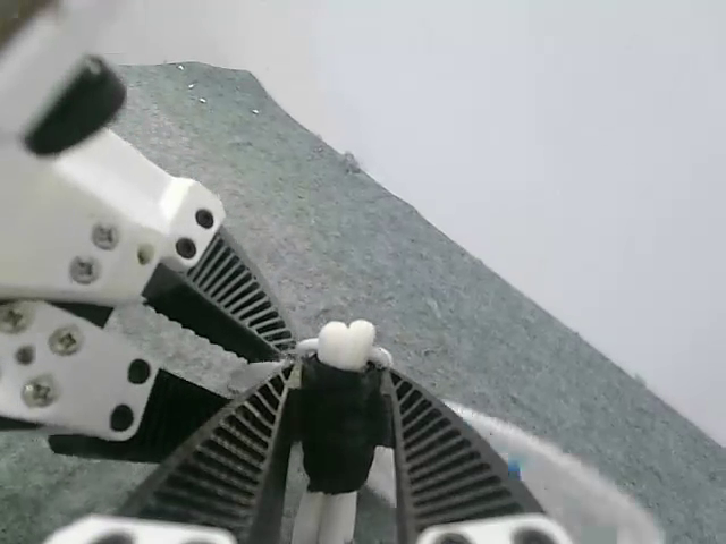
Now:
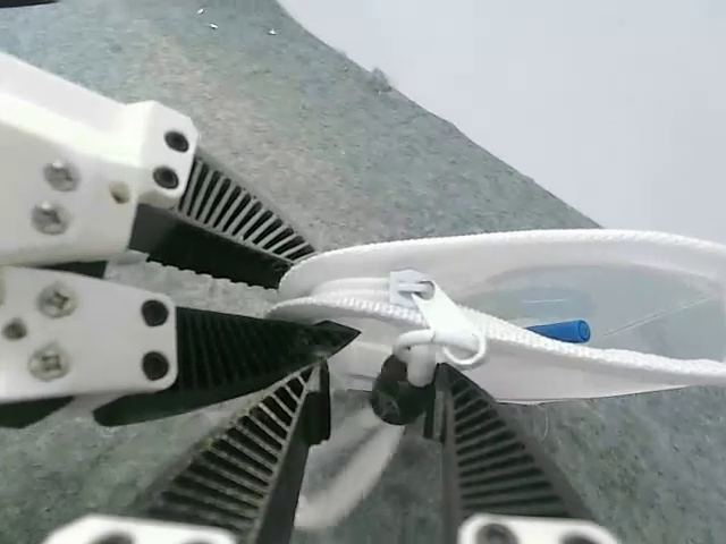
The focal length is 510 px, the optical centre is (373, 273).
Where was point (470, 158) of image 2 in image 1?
[427, 237]
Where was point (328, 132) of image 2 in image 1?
[301, 202]
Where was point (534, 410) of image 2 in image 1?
hidden
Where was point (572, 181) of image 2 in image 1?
[515, 266]
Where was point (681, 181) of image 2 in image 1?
[607, 272]
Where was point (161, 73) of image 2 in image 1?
[150, 135]
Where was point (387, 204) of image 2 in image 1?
[351, 270]
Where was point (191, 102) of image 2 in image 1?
[176, 164]
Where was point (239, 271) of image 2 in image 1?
moved
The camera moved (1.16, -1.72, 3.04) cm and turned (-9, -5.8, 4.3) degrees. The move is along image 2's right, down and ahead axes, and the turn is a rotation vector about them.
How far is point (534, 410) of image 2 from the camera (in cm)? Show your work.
Match in image 1: hidden, so can't triangulate
Estimated depth: about 30.9 cm
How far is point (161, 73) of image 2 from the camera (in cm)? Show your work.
Match in image 1: (150, 135)
Lens distortion: small
Without the rotation = (150, 135) rotated by (9, 5.8, -4.3) degrees = (186, 68)
Shift in x = 186 - 161 = 25 px
Pixels from centre = 186 - 373 = -187 px
Depth = (focal length * move right - pixels from centre * move ahead) / shift = (510 * 1.16 - (-187) * 3.04) / 25 = (591.6 - (-568.48)) / 25 = 1160.08 / 25 = 46.4 cm
